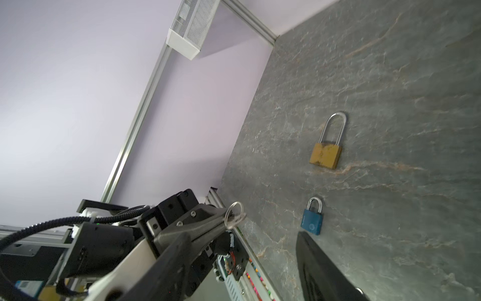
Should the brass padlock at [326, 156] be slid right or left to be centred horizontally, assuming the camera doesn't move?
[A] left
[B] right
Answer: A
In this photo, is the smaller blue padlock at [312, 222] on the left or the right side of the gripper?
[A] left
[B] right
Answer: B
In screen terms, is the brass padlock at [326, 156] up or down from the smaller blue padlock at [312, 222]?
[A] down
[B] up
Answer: B
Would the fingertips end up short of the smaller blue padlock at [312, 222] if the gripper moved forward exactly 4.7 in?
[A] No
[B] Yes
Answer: B
